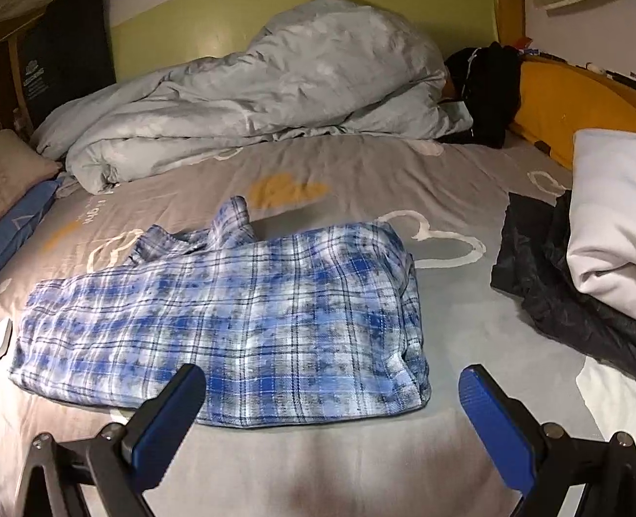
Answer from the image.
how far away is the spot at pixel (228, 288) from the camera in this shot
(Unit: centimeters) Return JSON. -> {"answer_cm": 27.6}
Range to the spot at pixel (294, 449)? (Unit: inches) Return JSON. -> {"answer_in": 7.0}
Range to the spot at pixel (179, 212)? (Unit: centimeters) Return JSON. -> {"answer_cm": 49.4}
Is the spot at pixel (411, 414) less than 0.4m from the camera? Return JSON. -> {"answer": true}
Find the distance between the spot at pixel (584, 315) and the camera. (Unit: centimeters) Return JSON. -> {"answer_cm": 17.1}
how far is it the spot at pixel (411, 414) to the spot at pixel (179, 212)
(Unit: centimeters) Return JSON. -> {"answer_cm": 48.2}
